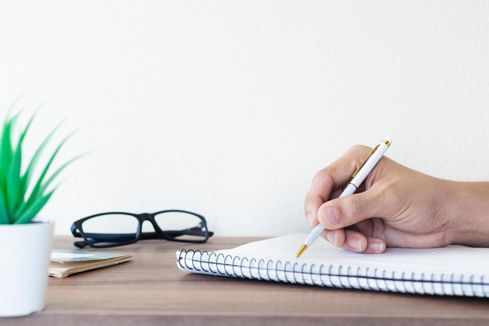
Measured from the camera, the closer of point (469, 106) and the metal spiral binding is the metal spiral binding.
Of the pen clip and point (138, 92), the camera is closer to the pen clip.
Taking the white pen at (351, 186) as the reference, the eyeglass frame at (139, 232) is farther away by 8.8cm.
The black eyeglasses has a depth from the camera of 60.9cm.
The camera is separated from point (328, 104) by 59.4cm.
